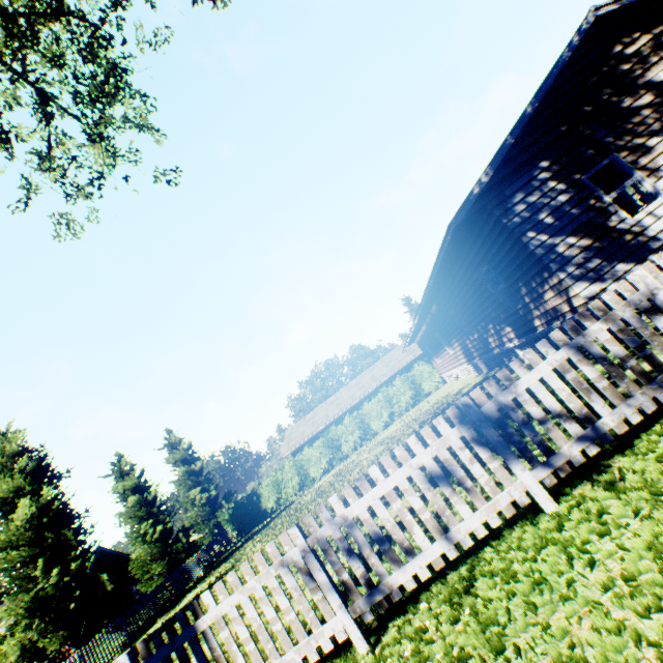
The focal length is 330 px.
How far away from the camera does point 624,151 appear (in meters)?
8.07

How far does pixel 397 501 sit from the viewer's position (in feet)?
12.4

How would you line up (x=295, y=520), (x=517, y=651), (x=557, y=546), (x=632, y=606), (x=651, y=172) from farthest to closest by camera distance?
1. (x=295, y=520)
2. (x=651, y=172)
3. (x=557, y=546)
4. (x=517, y=651)
5. (x=632, y=606)

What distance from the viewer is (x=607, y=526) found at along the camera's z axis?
2770mm

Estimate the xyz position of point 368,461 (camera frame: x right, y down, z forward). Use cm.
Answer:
(186, 659, 1680)

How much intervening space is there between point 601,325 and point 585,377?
11.4 ft

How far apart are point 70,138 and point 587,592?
1567 centimetres

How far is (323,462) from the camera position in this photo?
28.3 meters

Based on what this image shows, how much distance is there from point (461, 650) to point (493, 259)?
912 cm

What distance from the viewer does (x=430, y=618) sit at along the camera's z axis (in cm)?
329

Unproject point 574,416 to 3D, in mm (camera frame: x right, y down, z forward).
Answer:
(3902, 1373, 5324)

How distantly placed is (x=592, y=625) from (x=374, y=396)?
99.6 feet

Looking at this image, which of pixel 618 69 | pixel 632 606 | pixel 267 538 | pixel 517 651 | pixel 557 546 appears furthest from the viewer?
pixel 267 538

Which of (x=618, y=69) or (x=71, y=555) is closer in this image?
(x=618, y=69)

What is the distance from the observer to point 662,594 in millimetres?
2025

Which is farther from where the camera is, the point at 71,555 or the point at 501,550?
the point at 71,555

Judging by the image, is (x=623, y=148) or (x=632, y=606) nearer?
(x=632, y=606)

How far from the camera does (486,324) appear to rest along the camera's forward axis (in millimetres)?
13031

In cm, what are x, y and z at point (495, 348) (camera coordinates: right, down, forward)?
(683, 71, 1378)

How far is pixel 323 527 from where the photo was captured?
3.81 metres

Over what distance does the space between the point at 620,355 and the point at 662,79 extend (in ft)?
31.1

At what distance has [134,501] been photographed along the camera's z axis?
80.1 feet

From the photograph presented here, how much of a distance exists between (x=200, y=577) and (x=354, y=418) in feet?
51.7
